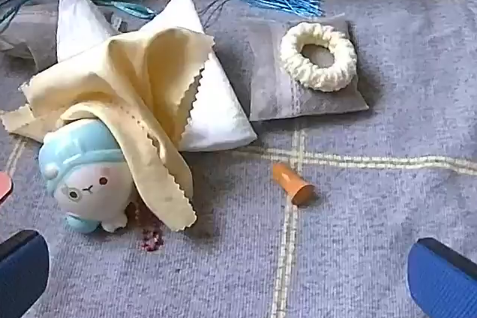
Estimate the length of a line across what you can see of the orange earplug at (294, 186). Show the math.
Actual span ≈ 2.9 cm
Opposite edges: (272, 164), (311, 203)
Apparent span = sqrt((311 - 272)^2 + (203 - 164)^2) = 55 px
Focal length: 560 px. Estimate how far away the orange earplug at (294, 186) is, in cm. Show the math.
Depth = focal length * actual span / apparent span = 560 * 2.9 / 55 = 29.5 cm
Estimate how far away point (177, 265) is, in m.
0.26
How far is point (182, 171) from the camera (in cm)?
26.5
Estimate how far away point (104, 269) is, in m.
0.25
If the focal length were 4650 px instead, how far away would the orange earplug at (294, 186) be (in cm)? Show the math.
Depth = focal length * actual span / apparent span = 4650 * 2.9 / 55 = 245.2 cm
